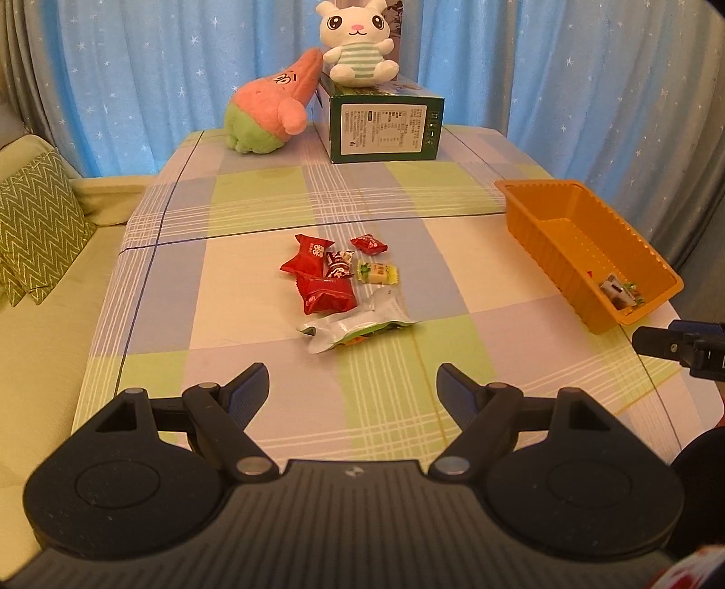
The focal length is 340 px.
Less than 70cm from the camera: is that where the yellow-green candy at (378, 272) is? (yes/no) Yes.
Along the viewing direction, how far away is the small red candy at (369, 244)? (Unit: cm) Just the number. 39.2
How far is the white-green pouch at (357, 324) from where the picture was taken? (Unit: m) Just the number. 0.306
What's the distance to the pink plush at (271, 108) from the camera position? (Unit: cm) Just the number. 52.1
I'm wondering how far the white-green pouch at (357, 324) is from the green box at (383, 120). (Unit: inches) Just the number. 15.2
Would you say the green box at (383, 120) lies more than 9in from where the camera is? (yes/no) Yes.
